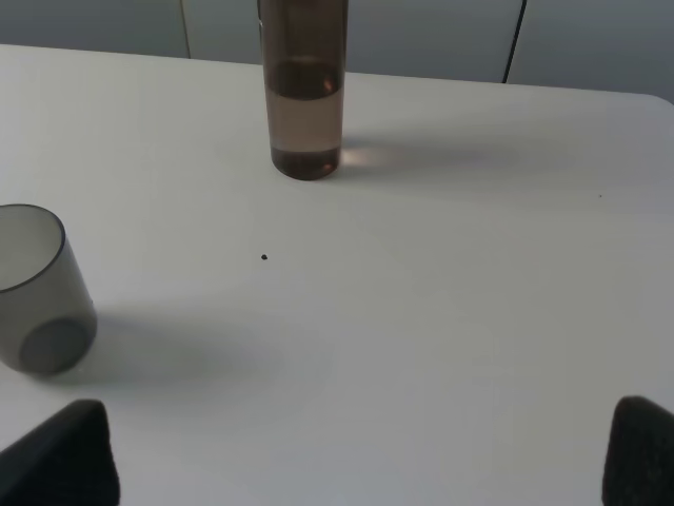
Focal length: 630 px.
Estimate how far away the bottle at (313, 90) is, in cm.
49.9
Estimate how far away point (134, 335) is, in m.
0.419
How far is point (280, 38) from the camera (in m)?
0.457
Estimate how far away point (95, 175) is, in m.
0.542
